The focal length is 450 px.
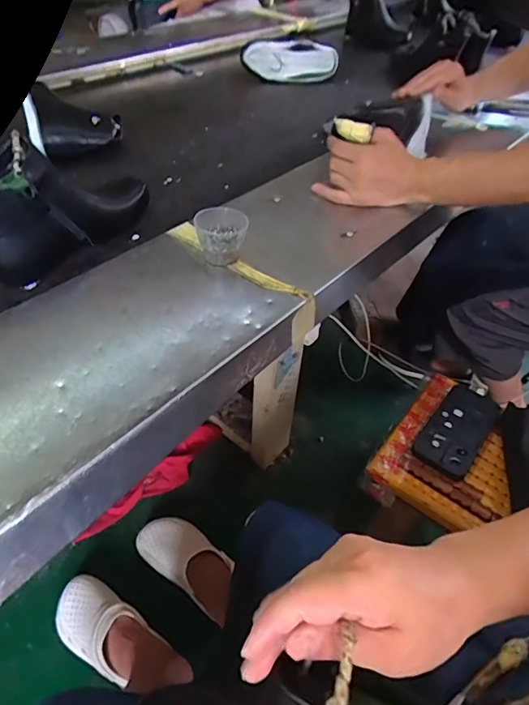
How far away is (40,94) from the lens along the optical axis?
0.800 meters

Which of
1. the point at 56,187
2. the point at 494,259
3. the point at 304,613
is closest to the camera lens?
the point at 304,613

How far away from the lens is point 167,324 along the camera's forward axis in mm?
483

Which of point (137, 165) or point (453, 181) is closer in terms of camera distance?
point (453, 181)

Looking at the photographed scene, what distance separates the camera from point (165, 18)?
1.495m

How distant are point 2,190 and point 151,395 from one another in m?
0.299

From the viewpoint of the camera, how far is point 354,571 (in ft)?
0.810

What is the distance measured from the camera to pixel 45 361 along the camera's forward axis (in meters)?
0.443

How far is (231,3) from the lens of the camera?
161.1cm

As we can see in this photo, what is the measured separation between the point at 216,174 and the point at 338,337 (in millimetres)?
571

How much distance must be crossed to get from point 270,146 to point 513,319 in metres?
0.592

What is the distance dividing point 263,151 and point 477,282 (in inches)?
22.96

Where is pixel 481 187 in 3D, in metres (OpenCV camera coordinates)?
(0.290, -0.221, 0.608)

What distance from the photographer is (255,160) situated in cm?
85.1

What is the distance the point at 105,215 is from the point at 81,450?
14.26 inches

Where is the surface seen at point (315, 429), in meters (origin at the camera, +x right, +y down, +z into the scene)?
(0.137, 0.208, 1.232)

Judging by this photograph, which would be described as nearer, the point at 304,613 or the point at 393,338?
the point at 304,613

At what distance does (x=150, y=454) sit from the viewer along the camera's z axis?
0.405 metres

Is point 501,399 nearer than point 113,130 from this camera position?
No

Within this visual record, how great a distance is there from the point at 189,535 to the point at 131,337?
24.96 inches

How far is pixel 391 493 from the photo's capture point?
0.646 meters

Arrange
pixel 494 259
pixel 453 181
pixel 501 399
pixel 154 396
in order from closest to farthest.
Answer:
pixel 154 396 < pixel 453 181 < pixel 494 259 < pixel 501 399

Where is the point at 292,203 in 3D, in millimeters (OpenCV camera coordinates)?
(42, -223, 680)
